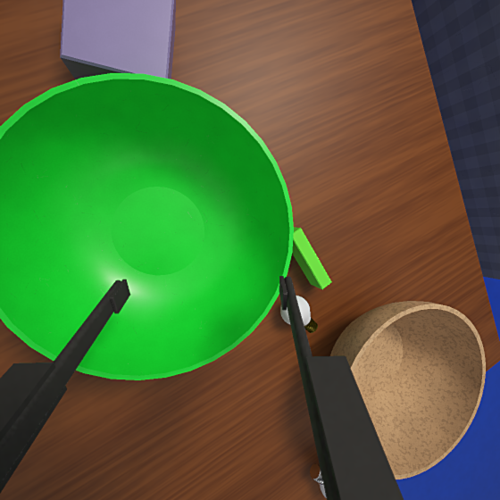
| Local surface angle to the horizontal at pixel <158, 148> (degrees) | 43 |
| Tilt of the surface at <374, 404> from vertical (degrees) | 43 |
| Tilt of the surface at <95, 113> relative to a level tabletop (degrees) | 69 |
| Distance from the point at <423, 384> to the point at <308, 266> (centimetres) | 19.4 |
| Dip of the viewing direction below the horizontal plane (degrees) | 73 |
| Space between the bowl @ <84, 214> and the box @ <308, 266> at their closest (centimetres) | 3.0 |
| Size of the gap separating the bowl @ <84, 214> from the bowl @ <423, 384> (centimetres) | 8.3 |
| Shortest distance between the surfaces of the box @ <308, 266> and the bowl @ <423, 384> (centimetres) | 4.1 |
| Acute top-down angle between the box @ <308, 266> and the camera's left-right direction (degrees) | 57 |
